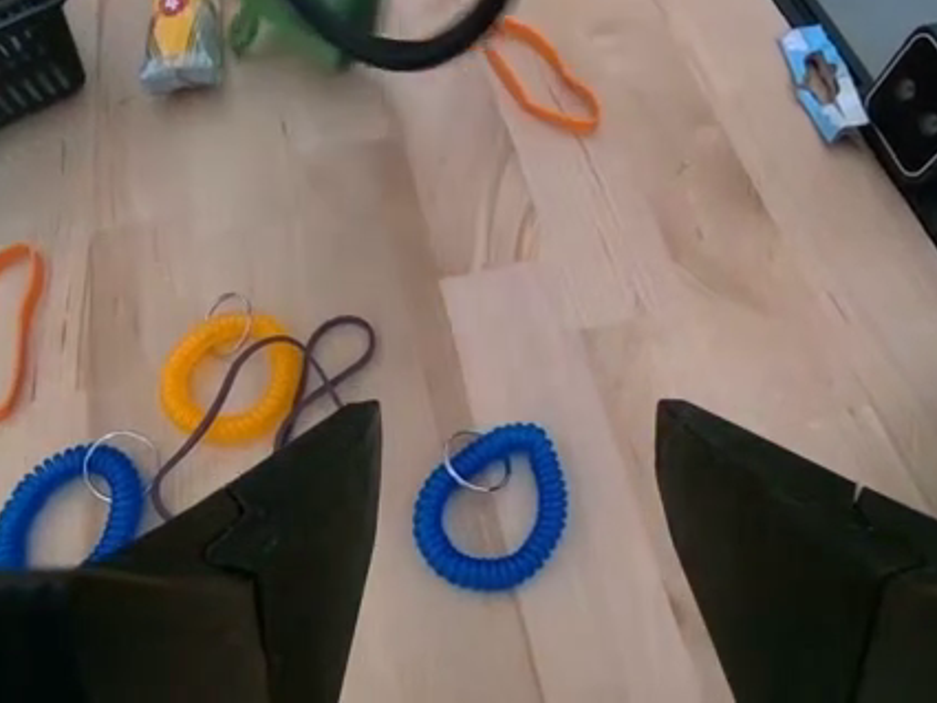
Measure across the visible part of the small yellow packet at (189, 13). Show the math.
Real size ≈ 3.1 cm
Endpoints: (153, 13), (221, 13)
Apparent size = 221 - 153 = 68 px
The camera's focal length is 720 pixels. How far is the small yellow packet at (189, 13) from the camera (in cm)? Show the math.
Depth = focal length × real size / apparent size = 720 × 3.1 / 68 = 32.8 cm
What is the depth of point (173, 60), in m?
0.317
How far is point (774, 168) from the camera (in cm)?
30.2
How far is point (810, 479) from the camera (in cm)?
7.7
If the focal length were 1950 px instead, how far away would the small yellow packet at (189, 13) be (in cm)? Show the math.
Depth = focal length × real size / apparent size = 1950 × 3.1 / 68 = 88.9 cm
